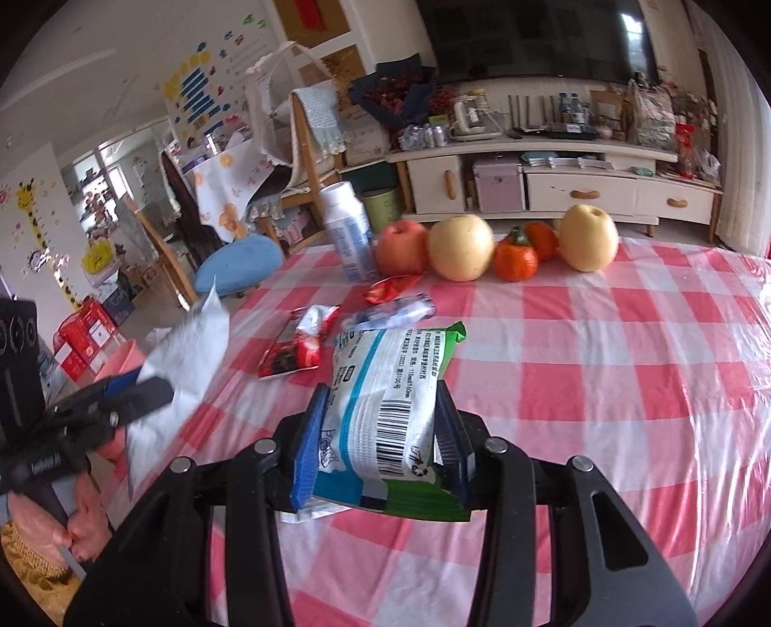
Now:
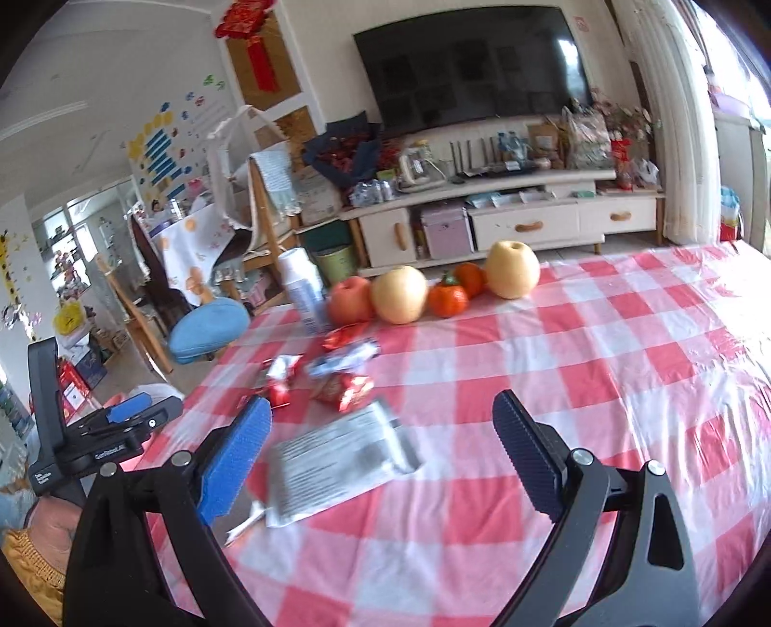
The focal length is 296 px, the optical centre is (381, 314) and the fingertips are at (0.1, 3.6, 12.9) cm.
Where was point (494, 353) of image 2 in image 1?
[565, 335]
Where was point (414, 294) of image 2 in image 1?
[478, 249]
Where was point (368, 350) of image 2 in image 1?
[420, 310]
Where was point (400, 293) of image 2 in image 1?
[462, 245]
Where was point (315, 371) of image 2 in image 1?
[355, 329]
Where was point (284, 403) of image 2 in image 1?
[313, 365]
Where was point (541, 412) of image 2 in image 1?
[614, 419]
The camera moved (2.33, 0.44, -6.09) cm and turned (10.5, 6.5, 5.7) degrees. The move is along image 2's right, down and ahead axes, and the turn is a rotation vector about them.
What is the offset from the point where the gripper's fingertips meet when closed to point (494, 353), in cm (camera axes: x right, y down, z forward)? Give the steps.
Match in image 1: (565, 335)
Lens distortion: too large to triangulate
Depth ≈ 31.3 cm
Right of the camera ≈ 12.7 cm
Down from the camera ≈ 4.4 cm
Offset = (right, down, depth) - fingertips = (12.7, 4.4, 31.3) - (0.1, 3.6, 12.9) = (12.6, 0.8, 18.4) cm
Would the fingertips close on that exact spot? no
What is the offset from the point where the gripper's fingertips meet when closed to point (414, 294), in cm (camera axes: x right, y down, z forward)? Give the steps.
Match in image 1: (478, 249)
Lens distortion: too large to triangulate
Depth ≈ 38.7 cm
Right of the camera = (x - centre x) · depth / focal length = (414 - 381) · 38.7 / 296 = 4.3 cm
Down from the camera = (y - centre y) · depth / focal length = (294 - 314) · 38.7 / 296 = -2.6 cm
Offset = (right, down, depth) - fingertips = (4.3, -2.6, 38.7) - (0.1, 3.6, 12.9) = (4.2, -6.2, 25.8) cm
Would the fingertips close on that exact spot? no
